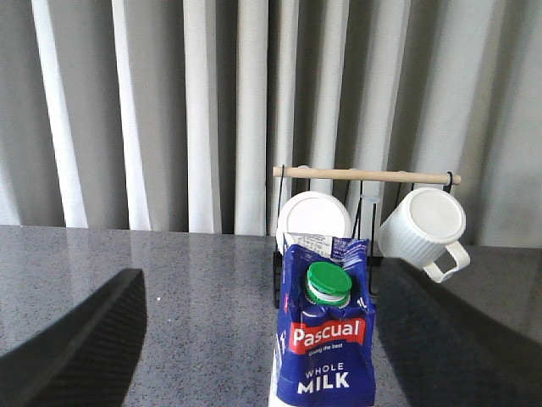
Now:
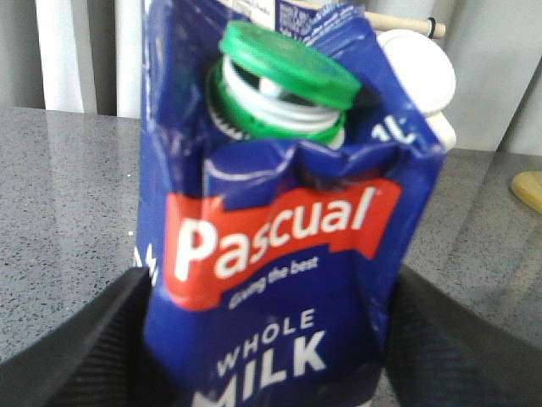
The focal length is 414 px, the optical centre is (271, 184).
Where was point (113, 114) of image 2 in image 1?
[232, 232]
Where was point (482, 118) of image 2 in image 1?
[523, 222]
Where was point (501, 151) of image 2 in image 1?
out of view
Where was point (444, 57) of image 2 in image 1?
[456, 203]
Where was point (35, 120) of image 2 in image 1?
[185, 241]
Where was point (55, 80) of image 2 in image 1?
[197, 213]
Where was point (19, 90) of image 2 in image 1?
[173, 220]
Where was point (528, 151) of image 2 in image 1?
out of view
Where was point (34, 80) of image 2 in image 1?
[182, 212]
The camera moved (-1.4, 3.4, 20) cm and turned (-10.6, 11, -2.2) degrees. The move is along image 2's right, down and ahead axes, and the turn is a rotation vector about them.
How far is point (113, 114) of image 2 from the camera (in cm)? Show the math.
Same point in image 1: (232, 232)
Lens distortion: small
Without the rotation = (232, 232) rotated by (10.6, -11, 2.2) degrees = (149, 152)
Parallax in y = 152 − 114 = 38 px
Pixels from centre = 152 − 184 = -32 px
Depth = (focal length × move down − pixels from centre × move ahead) ÷ parallax = (414 × 3.4 − (-32) × 20) ÷ 38 = (1407.6 − (-640)) ÷ 38 = 2047.6 ÷ 38 = 53.9 cm
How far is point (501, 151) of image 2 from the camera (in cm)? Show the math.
Same point in image 1: out of view, so can't triangulate
Depth by eye ≈ 64.1 cm
